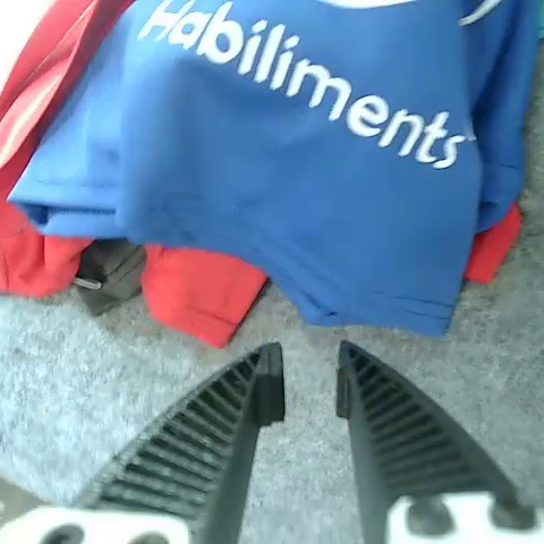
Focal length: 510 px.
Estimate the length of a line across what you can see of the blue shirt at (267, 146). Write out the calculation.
True span: about 21.5 cm
Endpoints: (50, 126), (524, 171)
Span in the image = sqrt((524 - 50)^2 + (171 - 126)^2) = 476 px
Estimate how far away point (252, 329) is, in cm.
28.5
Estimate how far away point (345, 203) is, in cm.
19.7
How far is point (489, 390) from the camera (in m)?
0.26
